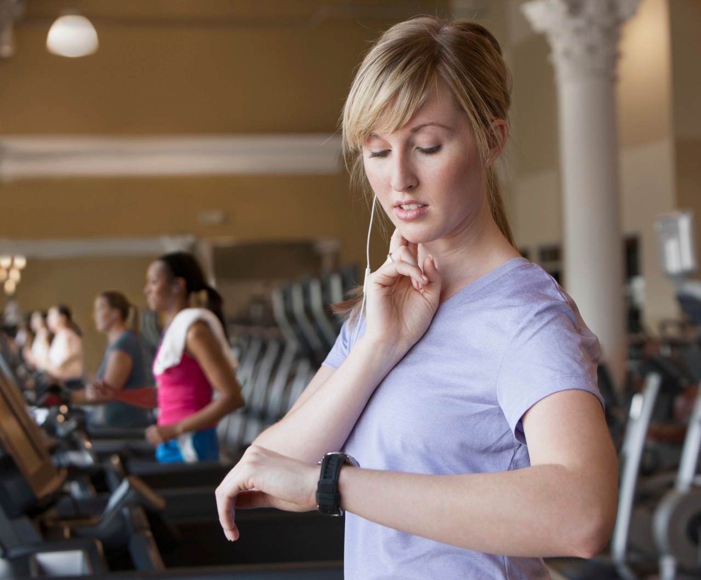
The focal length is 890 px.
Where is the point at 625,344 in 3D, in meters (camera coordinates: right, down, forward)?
(1.95, 0.39, 6.30)

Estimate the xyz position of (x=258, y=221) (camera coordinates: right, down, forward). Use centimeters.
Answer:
(-116, -86, 1118)

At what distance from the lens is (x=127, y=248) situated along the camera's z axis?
8.02 feet

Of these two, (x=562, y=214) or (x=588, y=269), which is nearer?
(x=588, y=269)

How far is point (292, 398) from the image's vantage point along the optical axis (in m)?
6.39

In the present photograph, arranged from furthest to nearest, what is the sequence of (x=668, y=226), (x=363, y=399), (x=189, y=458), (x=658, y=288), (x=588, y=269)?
(x=658, y=288) > (x=588, y=269) > (x=668, y=226) > (x=189, y=458) > (x=363, y=399)

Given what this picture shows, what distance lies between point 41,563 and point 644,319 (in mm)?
8309

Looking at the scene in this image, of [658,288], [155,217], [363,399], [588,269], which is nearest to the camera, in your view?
[363,399]

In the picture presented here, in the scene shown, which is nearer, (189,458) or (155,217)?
(189,458)

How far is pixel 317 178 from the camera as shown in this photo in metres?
11.2

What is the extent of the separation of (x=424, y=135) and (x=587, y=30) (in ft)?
19.6

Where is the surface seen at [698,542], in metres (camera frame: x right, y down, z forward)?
(1.50, 1.09, 3.84)

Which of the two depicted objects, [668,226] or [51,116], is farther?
[51,116]

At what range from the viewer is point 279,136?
10977mm

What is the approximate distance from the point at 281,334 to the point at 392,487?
668 centimetres

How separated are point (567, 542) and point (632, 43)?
948 cm

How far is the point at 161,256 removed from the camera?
1985 millimetres

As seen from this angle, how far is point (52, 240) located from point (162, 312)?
57.5 inches

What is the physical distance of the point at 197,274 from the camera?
6.30ft

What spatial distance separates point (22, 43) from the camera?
10273mm

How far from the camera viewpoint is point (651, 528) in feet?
13.7

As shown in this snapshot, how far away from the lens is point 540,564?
2.89 feet

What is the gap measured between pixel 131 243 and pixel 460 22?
69.0 inches
